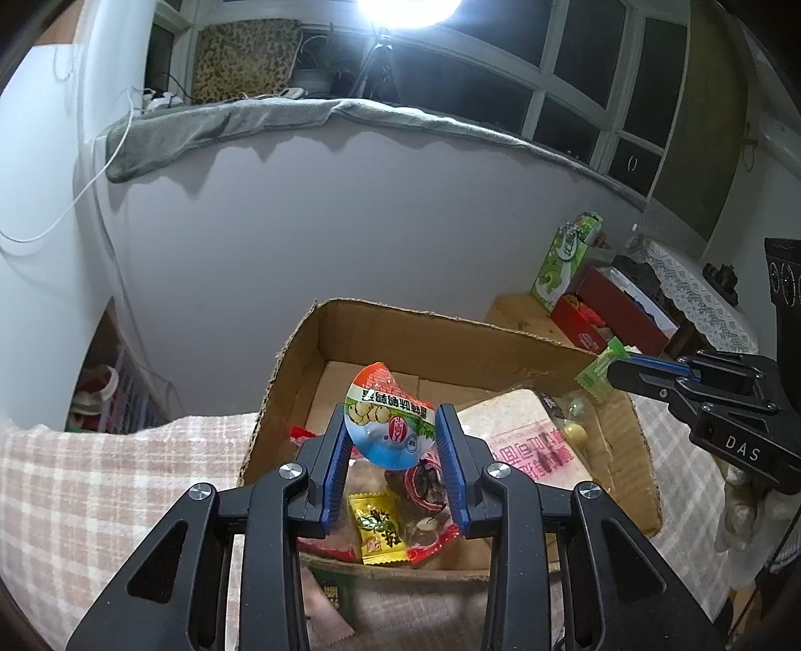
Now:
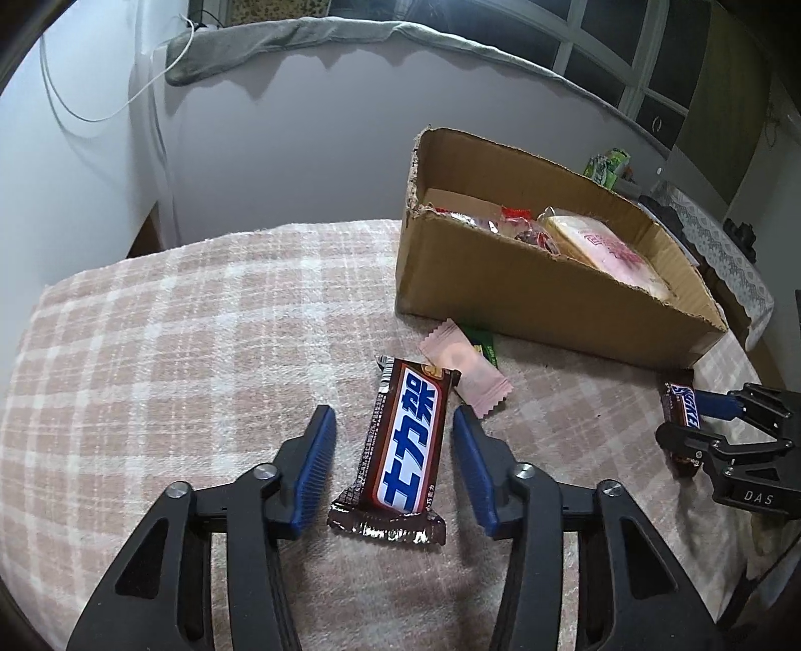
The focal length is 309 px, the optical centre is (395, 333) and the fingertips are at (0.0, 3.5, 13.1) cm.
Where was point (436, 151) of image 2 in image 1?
[331, 324]
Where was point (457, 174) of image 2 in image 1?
[356, 344]
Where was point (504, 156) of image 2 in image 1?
[412, 323]
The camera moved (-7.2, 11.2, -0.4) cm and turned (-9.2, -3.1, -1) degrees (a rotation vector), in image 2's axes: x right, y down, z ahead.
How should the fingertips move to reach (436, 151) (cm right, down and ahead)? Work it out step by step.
In image 1: (331, 324)
Lens distortion: too large to triangulate
Estimated depth ≈ 23.2 cm
Right of the camera ≈ 3.6 cm
Down from the camera ≈ -15.7 cm
From the fingertips = (right, down, depth) − fingertips = (3.6, -15.7, 23.2) − (0.0, 3.5, 13.1) = (3.6, -19.2, 10.1) cm
Is that point where the fingertips would close? no
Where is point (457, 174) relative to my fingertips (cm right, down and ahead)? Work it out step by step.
In image 1: (356, 344)
Lens distortion: too large to triangulate
Estimated depth ≈ 24.7 cm
Right of the camera ≈ 5.6 cm
Down from the camera ≈ -14.3 cm
From the fingertips = (right, down, depth) − fingertips = (5.6, -14.3, 24.7) − (0.0, 3.5, 13.1) = (5.6, -17.8, 11.6) cm
Is that point where the fingertips would close? no
